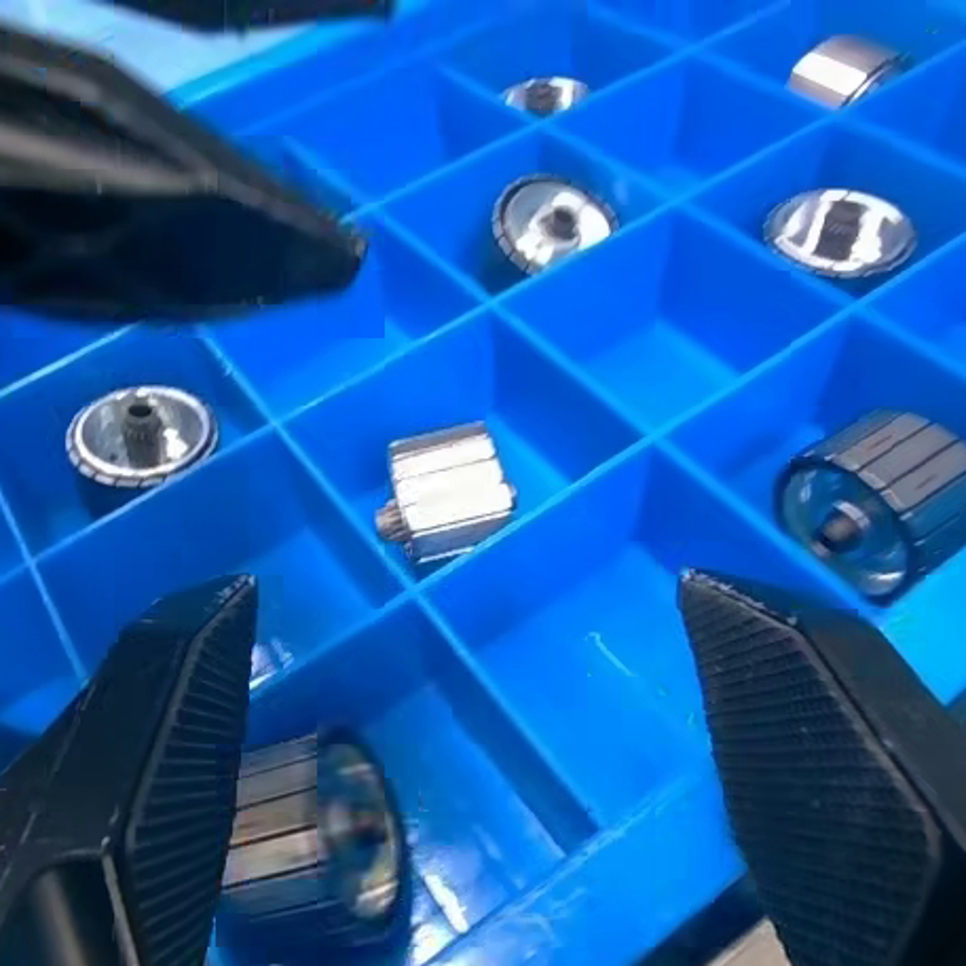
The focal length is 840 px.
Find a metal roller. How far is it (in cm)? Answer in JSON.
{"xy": [316, 867], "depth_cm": 12.2}
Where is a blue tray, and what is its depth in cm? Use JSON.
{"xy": [645, 379], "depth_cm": 20.9}
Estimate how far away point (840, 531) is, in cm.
16.0
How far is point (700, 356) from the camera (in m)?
0.210
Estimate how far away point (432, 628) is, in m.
0.148
